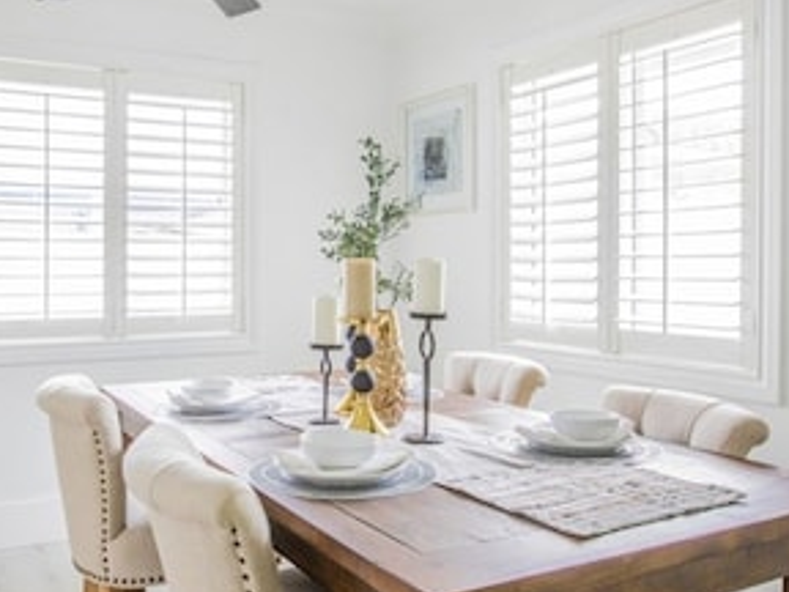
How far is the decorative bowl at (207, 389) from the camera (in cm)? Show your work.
Edge pixels: (180, 394), (235, 388)
Physical size: about 17.1 cm
Apparent size = sqrt((235 - 180)^2 + (394 - 388)^2) = 55 px
Focal length: about 820 px
Depth = focal length * physical size / apparent size = 820 * 17.1 / 55 = 254.9 cm
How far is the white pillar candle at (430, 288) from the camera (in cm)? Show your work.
Edge pixels: (429, 257), (428, 317)
Physical size: about 14.5 cm
Apparent size = sqrt((429 - 428)^2 + (317 - 257)^2) = 60 px
Depth = focal length * physical size / apparent size = 820 * 14.5 / 60 = 198.2 cm
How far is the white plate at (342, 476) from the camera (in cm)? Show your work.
Edge pixels: (275, 465), (410, 456)
Physical size: about 27.3 cm
Apparent size = sqrt((410 - 275)^2 + (465 - 456)^2) = 135 px
Depth = focal length * physical size / apparent size = 820 * 27.3 / 135 = 165.8 cm
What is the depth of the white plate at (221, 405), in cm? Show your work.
Edge pixels: (170, 402), (262, 404)
Physical size: about 27.0 cm
Apparent size = sqrt((262 - 170)^2 + (404 - 402)^2) = 92 px
Depth = focal length * physical size / apparent size = 820 * 27.0 / 92 = 240.7 cm
